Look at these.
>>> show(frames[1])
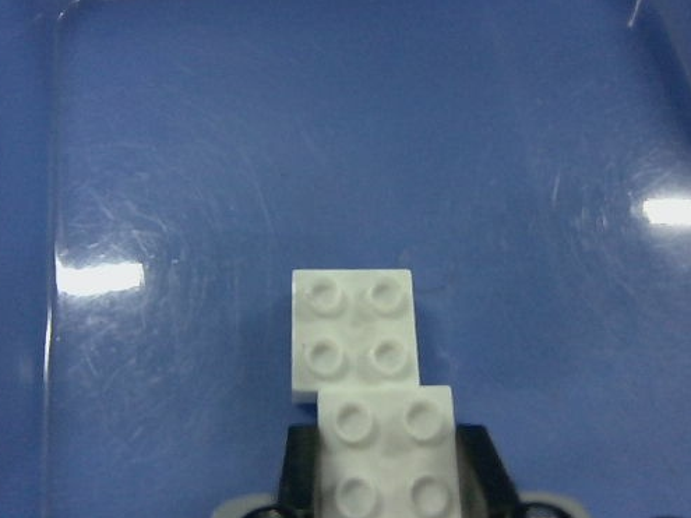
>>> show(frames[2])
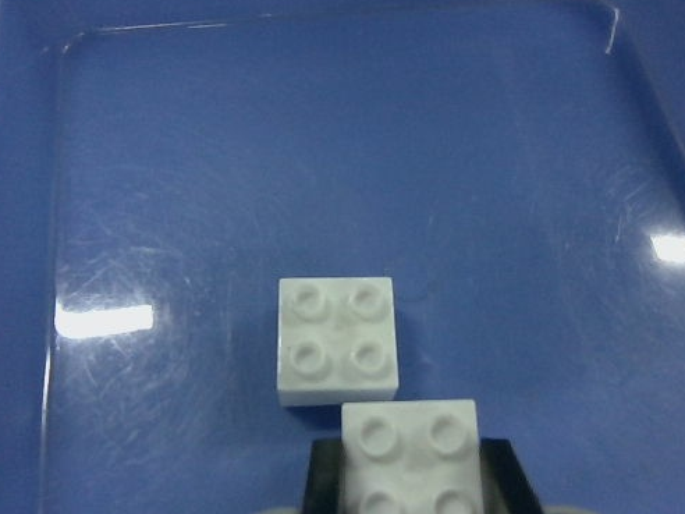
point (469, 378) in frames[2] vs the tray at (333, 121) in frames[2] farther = the tray at (333, 121) in frames[2]
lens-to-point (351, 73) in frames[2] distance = 0.239 m
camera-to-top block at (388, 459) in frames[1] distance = 0.149 m
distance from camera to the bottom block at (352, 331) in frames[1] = 0.166 m
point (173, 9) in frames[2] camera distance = 0.242 m
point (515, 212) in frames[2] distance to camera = 0.216 m
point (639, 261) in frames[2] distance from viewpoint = 0.209 m
